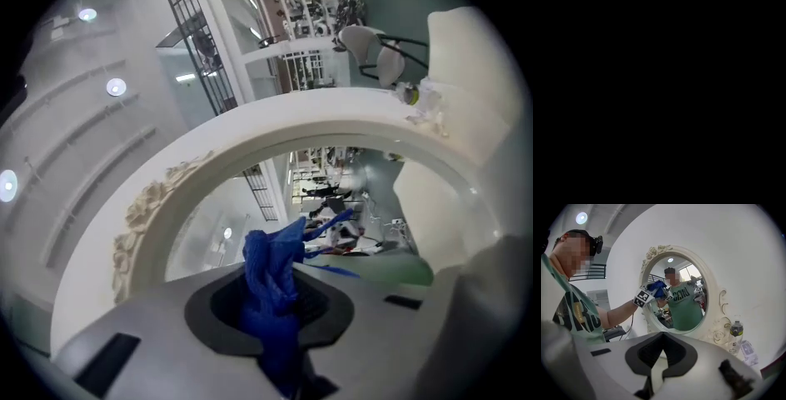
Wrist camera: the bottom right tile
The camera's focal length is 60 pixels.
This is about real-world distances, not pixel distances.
Q1. How far off is point 709,286 from point 711,321? No need to be exact.
A1. 17 cm

Q2. How far off is point 707,308 from point 648,269? No need to be exact.
A2. 48 cm

Q3. How far off is point 704,270 from point 712,337? No need to be exact.
A3. 35 cm

